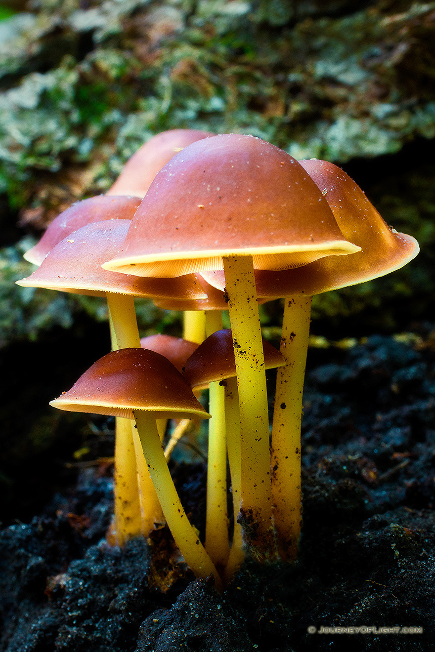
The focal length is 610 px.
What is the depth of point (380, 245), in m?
0.097
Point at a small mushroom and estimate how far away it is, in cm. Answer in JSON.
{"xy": [146, 403], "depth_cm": 9.3}
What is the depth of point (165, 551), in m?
0.109
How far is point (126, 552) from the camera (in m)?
0.119
